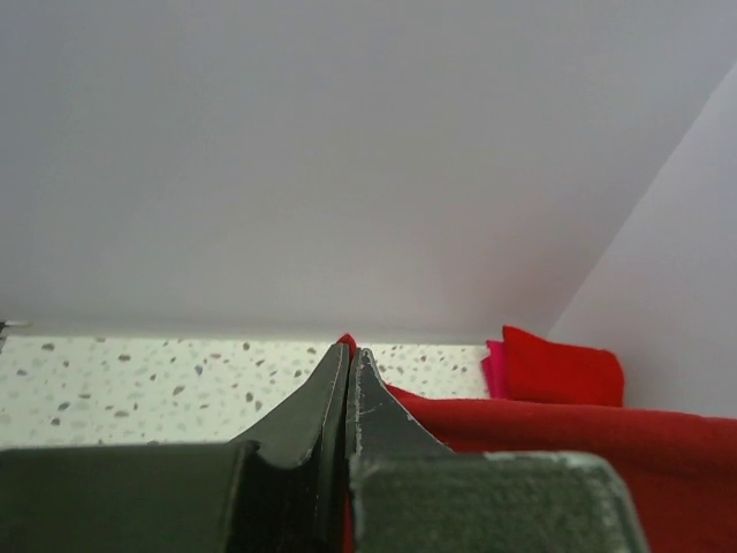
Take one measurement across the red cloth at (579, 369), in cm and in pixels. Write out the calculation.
True size ~ 22.4 cm
Edge pixels: (506, 362), (621, 374)
Size in pixels = sqrt((621 - 506)**2 + (374 - 362)**2) = 116 px
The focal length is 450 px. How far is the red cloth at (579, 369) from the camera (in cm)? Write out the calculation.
Distance from the camera = focal length * true size / size in pixels = 450 * 22.4 / 116 = 86.9 cm
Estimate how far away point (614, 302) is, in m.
1.012
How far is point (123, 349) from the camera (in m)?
0.772
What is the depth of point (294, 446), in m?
0.071
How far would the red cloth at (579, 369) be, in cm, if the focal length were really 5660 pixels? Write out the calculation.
Distance from the camera = focal length * true size / size in pixels = 5660 * 22.4 / 116 = 1093.0 cm
